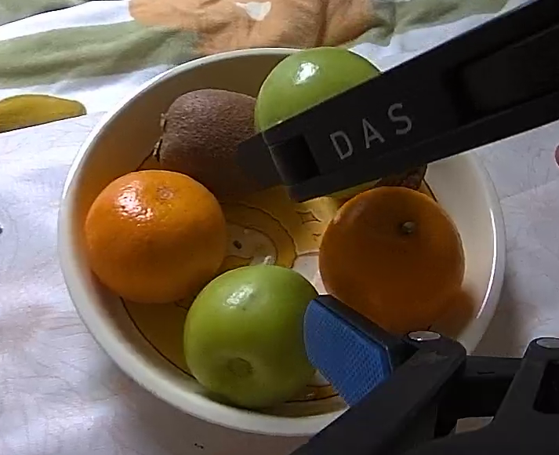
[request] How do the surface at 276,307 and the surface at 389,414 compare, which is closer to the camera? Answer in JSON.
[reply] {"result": "surface at 389,414"}
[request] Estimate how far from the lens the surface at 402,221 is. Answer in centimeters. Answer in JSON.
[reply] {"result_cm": 23.0}
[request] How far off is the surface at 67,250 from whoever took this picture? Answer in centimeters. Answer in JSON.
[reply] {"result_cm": 23.2}
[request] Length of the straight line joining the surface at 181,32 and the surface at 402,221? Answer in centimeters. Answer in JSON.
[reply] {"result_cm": 45.6}
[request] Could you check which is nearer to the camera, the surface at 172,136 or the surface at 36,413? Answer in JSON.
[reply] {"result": "surface at 36,413"}
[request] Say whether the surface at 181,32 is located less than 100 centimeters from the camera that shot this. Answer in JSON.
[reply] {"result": true}
